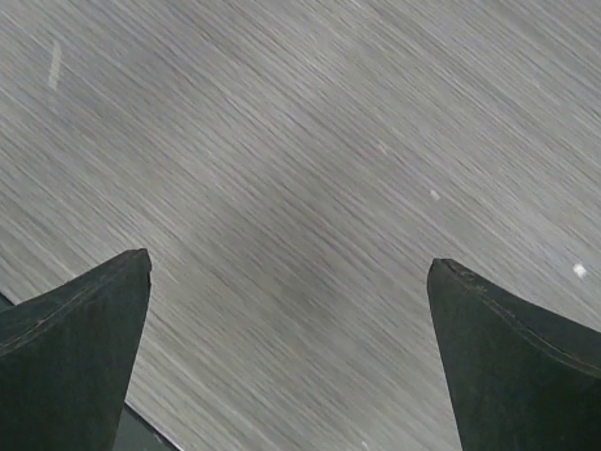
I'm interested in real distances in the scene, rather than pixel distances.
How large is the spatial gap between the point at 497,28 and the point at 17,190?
0.25 metres

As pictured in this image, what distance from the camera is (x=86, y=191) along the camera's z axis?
9.73 inches

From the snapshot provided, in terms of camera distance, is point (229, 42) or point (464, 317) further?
point (229, 42)

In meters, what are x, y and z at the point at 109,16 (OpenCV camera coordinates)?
(-0.097, -0.105, 0.253)

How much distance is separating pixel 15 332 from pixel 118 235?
0.16 metres

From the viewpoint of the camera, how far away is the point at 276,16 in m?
0.26

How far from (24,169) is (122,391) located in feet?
0.54

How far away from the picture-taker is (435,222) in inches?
9.84

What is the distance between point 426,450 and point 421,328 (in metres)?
0.06

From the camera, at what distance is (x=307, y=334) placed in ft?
0.81

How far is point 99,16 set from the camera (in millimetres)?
253

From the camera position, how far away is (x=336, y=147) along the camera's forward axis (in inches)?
9.89

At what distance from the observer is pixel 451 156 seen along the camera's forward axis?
0.828 ft

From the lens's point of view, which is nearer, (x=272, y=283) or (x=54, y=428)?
(x=54, y=428)

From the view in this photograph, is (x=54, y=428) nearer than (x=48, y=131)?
Yes

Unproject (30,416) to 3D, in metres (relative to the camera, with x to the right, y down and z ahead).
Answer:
(-0.046, 0.032, 0.086)

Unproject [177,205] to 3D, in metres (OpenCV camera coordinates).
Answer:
(-0.060, -0.010, 0.248)

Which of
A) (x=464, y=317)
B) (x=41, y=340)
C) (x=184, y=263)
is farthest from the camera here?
(x=184, y=263)

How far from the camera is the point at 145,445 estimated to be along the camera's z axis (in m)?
0.24

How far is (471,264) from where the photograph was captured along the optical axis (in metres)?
0.25

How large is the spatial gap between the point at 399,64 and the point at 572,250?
12.5 centimetres

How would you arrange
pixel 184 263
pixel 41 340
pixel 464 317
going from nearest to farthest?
1. pixel 41 340
2. pixel 464 317
3. pixel 184 263

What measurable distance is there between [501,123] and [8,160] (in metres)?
0.24
